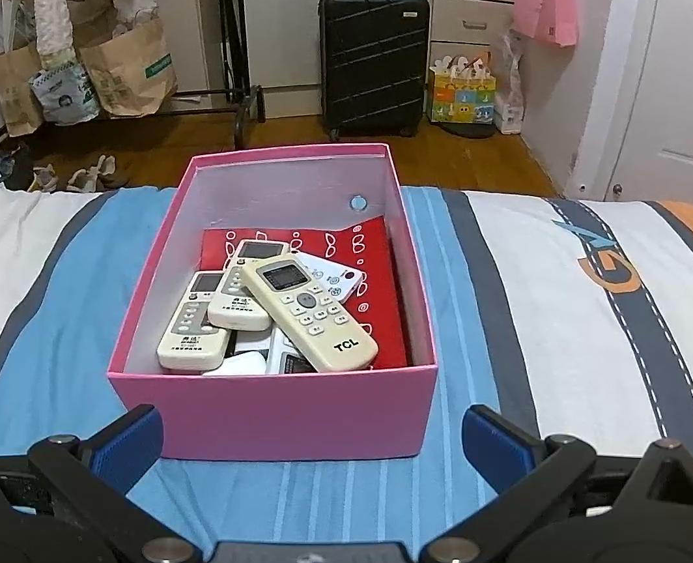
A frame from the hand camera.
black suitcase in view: True
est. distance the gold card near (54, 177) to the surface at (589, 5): Not visible
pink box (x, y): (275, 407)
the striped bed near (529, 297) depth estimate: 19 inches
